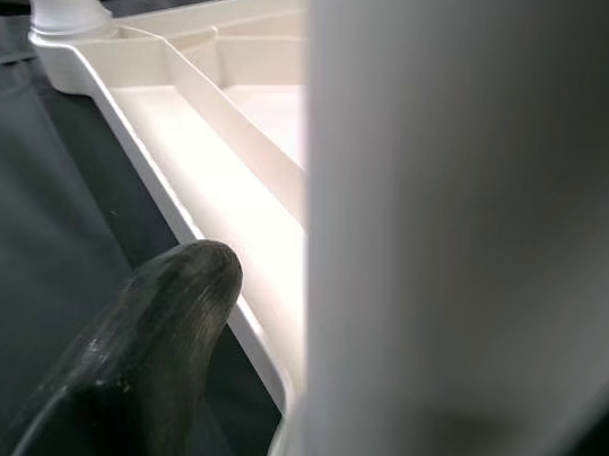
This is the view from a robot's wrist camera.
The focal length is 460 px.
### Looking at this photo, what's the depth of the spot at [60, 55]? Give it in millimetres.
Close to 289 millimetres.

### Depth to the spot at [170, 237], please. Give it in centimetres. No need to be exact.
Close to 20 centimetres.

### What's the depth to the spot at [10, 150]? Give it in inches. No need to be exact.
That's 10 inches.

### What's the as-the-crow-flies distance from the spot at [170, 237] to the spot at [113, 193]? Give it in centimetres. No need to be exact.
Best guess: 5 centimetres.

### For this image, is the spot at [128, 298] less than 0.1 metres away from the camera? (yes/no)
Yes

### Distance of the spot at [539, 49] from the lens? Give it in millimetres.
91 millimetres.

